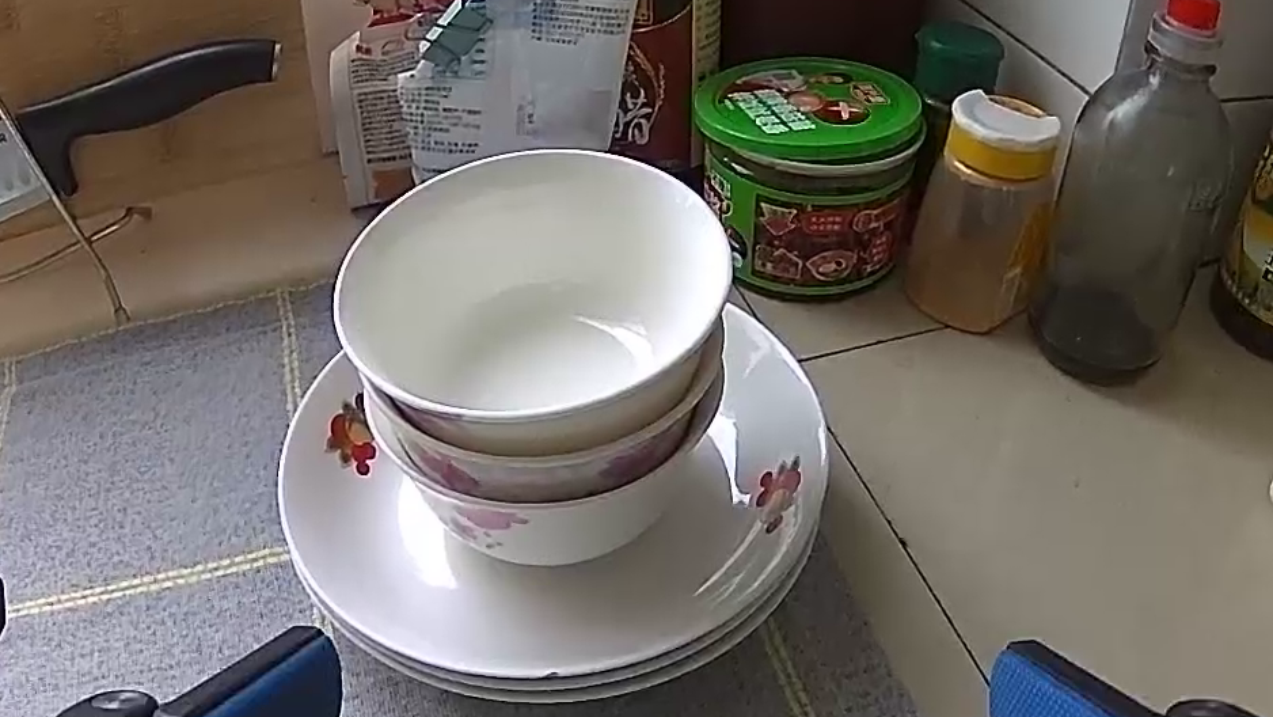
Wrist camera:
(1) Test: the green-lidded jar width greater than 4 centimetres?
1) No 2) Yes
Solution: 2
(2) How far away from the viewer does the green-lidded jar sit?
1) 40.7 centimetres 2) 11.3 centimetres 3) 21.5 centimetres
Solution: 1
